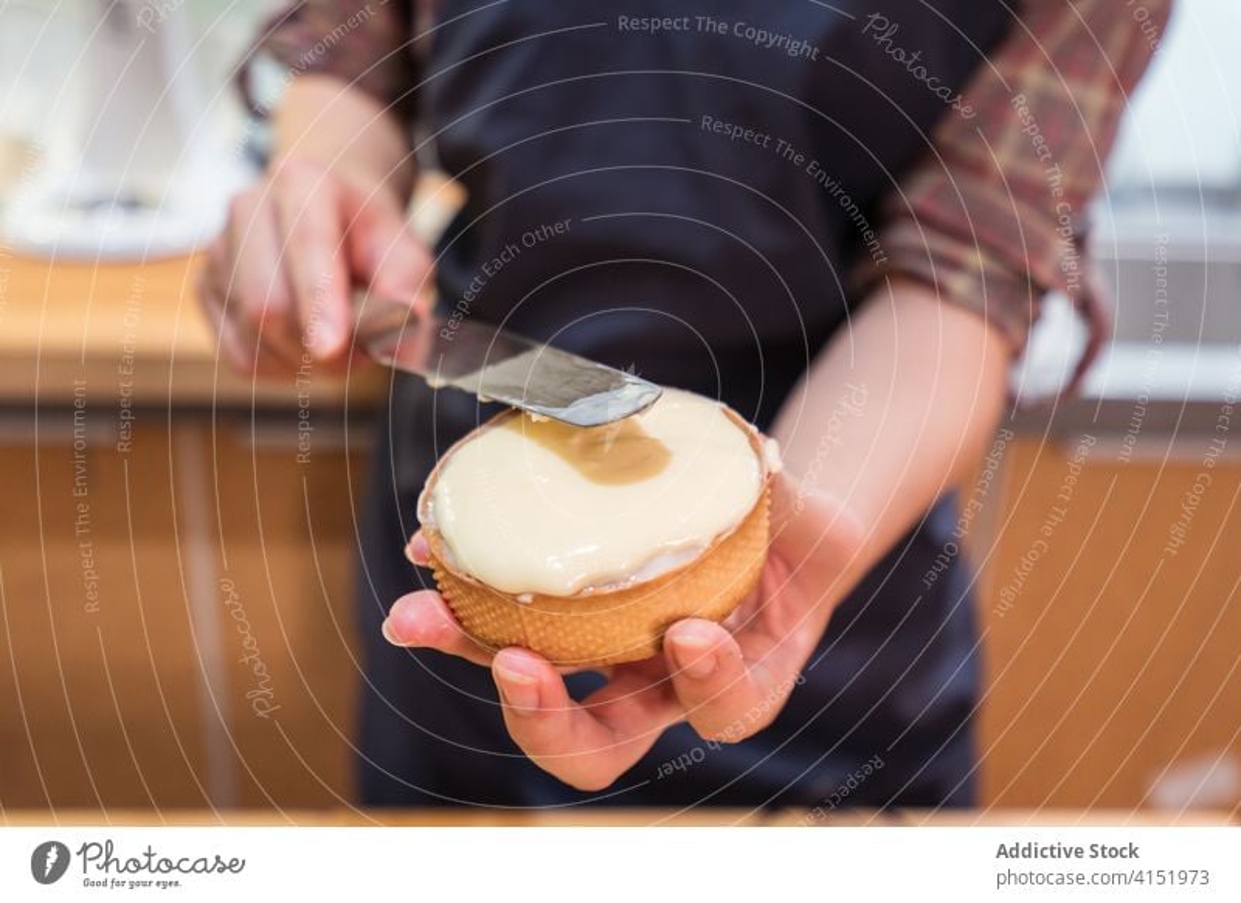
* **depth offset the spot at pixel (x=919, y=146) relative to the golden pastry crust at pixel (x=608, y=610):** 13 cm
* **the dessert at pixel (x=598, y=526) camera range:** 42 cm
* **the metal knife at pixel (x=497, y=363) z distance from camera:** 45 cm
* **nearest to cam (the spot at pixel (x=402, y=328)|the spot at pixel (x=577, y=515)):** The spot at pixel (x=577, y=515)
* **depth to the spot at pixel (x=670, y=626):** 43 cm
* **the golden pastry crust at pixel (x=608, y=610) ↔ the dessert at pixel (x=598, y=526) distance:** 2 cm
